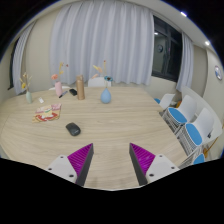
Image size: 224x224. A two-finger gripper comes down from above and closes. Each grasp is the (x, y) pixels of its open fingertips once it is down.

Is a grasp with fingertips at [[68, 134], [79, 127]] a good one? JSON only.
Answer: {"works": true}

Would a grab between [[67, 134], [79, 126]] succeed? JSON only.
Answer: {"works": true}

